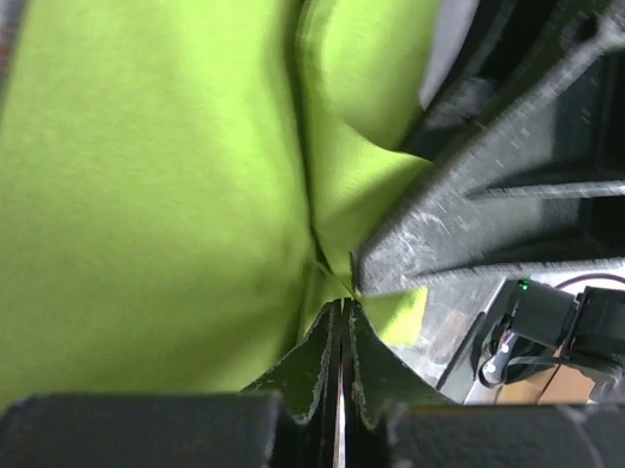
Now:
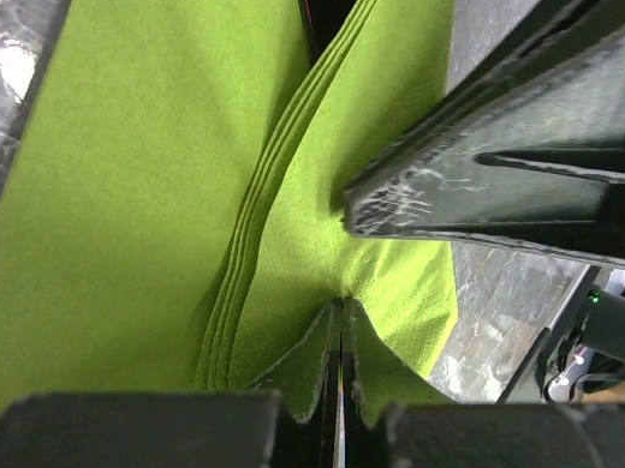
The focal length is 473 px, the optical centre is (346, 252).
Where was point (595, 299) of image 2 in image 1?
[524, 287]
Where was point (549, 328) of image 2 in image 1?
[485, 312]
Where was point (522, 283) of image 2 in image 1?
hidden
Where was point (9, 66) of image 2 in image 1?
out of view
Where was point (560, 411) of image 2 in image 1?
on the gripper
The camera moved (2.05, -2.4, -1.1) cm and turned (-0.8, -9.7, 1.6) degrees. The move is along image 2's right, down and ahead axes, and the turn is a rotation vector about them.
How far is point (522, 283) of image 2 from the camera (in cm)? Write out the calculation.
Match in image 1: hidden, so can't triangulate
Depth by eye ≈ 32.1 cm
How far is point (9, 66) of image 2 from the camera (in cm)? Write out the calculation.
Match in image 1: out of view, so can't triangulate
Depth by eye ≈ 7.1 cm
